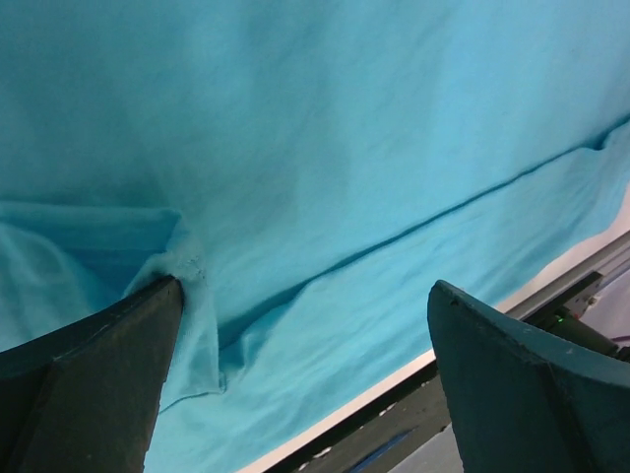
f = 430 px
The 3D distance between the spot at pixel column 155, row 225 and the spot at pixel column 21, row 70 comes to 56 millimetres.
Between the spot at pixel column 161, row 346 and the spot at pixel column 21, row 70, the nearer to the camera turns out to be the spot at pixel column 21, row 70.
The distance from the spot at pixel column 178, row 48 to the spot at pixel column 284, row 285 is 110 millimetres.
